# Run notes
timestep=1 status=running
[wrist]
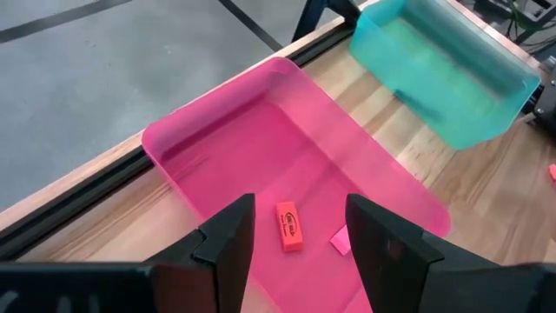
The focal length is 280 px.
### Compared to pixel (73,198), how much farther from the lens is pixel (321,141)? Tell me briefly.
About 0.100 m.

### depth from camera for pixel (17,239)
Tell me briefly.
It's about 0.233 m away.

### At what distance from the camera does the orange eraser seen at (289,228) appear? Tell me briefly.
That's 0.296 m.

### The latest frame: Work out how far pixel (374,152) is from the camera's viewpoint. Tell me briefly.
Approximately 0.306 m.

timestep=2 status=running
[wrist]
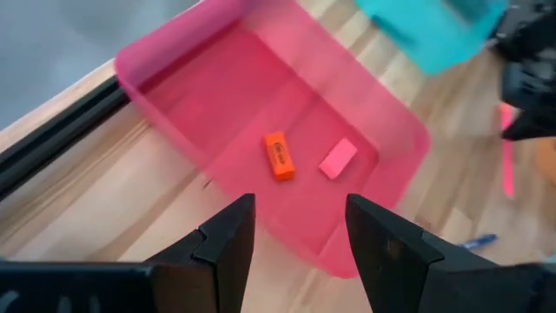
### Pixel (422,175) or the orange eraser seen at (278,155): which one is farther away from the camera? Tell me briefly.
Pixel (422,175), by depth.

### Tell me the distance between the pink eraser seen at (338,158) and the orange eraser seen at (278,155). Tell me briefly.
Around 0.073 m, point to point.

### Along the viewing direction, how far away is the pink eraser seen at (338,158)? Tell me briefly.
About 0.319 m.

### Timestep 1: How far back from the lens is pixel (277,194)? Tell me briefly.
It's 0.316 m away.

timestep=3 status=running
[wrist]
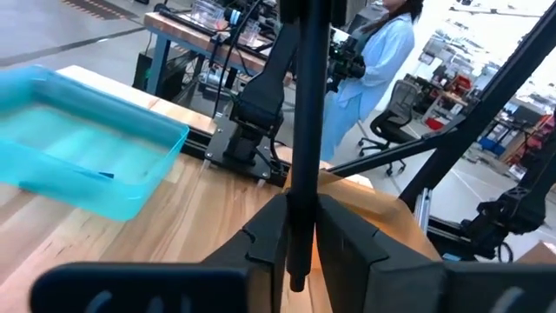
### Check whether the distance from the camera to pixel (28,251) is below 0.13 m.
nope

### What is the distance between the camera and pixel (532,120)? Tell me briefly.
Roughly 4.466 m.

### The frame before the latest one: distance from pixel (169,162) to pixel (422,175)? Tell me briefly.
It comes to 0.305 m.

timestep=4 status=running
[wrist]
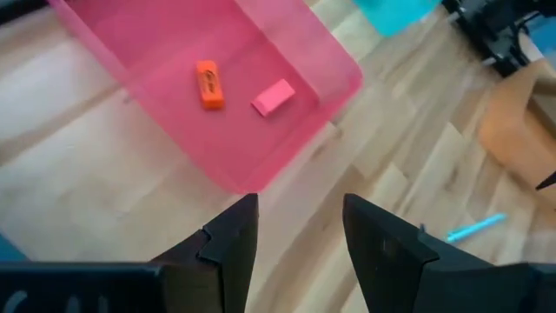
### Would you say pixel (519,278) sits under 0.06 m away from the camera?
yep

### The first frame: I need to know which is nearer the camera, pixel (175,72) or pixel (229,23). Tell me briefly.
It looks like pixel (175,72) is nearer.

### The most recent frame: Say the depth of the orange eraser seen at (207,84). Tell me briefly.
Depth: 0.290 m.

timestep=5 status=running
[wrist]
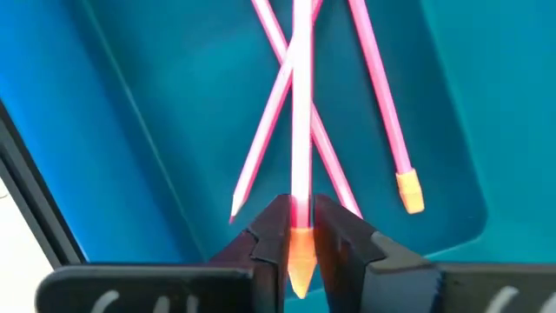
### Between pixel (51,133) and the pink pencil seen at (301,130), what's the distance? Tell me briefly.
Best guess: 0.104 m.

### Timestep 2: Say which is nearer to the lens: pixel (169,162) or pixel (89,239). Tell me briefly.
Pixel (89,239) is the nearer one.

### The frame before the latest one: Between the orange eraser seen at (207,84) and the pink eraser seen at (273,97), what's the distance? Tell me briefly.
0.073 m or so.

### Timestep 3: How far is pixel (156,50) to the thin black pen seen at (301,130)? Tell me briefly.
Just about 1.575 m.

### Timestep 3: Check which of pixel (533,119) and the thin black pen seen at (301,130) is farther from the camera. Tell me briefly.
Probably pixel (533,119).

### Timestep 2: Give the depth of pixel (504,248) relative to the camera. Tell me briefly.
Pixel (504,248) sits about 0.372 m away.

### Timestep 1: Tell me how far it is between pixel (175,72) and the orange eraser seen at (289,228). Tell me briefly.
Roughly 1.364 m in a straight line.

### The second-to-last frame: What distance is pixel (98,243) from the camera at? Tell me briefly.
Roughly 0.229 m from the viewpoint.

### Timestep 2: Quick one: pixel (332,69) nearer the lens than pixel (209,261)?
nope

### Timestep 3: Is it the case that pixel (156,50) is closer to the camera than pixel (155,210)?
nope

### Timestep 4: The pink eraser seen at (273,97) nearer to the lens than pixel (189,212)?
nope

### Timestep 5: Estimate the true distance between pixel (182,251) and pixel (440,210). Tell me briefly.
I get 0.152 m.

